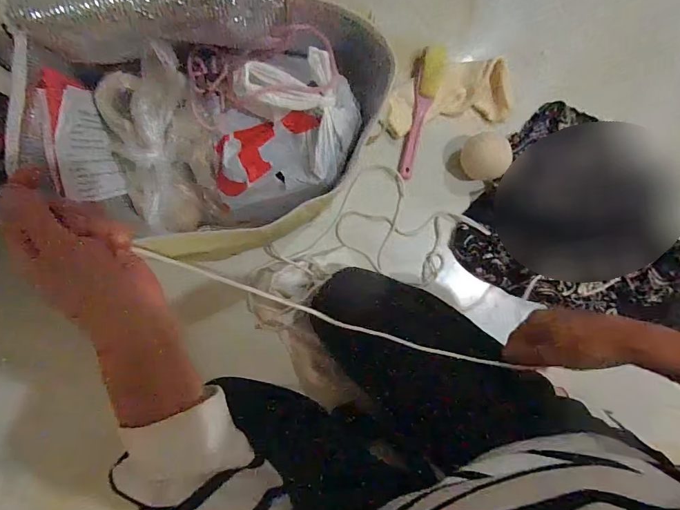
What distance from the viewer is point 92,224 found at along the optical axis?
1.726ft

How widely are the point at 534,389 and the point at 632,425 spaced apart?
201mm

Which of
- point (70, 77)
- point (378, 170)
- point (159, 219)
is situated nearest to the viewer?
point (70, 77)

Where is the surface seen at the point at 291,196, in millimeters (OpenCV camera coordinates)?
(-66, -78, 512)

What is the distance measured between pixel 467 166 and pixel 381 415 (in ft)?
1.406

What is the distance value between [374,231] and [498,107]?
0.995ft

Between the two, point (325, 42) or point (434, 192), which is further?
point (434, 192)

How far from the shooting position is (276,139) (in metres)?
0.523

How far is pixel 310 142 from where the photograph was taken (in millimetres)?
498

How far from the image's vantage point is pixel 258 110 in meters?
0.523

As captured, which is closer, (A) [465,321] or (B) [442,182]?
(A) [465,321]

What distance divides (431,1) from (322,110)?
1.566 ft

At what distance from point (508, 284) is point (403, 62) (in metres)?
0.484

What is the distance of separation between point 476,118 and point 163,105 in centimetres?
52.3

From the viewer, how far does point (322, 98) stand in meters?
0.475

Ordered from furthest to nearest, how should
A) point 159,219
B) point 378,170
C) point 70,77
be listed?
1. point 378,170
2. point 159,219
3. point 70,77

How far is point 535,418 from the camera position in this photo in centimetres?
54.0

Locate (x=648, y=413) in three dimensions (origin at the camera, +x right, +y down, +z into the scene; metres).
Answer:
(0.422, 0.218, 0.615)

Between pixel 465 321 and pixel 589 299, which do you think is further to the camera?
pixel 589 299

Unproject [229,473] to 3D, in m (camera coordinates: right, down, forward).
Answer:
(-0.086, 0.166, 0.299)

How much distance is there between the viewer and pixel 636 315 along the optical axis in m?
0.719

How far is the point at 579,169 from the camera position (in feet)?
2.397

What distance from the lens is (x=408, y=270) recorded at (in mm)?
714
